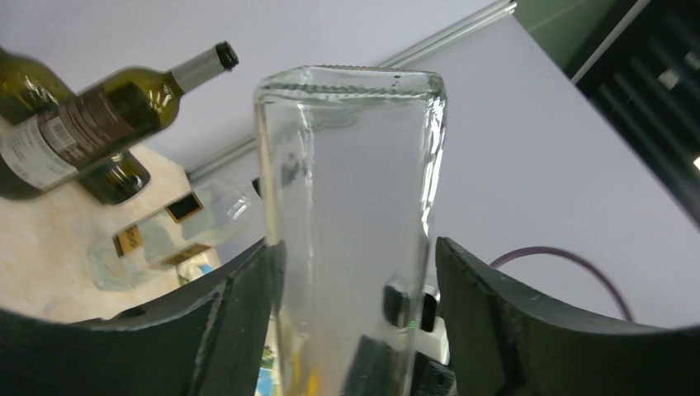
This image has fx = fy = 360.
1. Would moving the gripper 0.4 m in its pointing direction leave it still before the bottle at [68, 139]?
no
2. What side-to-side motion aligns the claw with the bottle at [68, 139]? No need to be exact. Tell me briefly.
Looks like 0.30 m to the left.
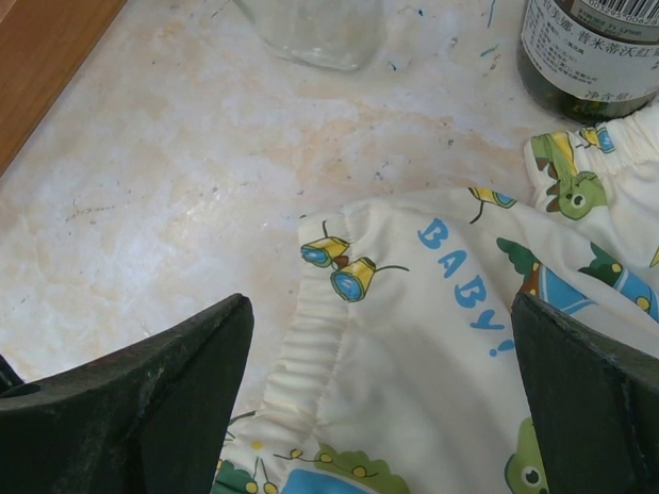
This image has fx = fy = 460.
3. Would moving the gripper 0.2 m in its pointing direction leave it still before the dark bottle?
no
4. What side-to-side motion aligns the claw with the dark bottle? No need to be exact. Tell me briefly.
Looks like 0.08 m to the right.
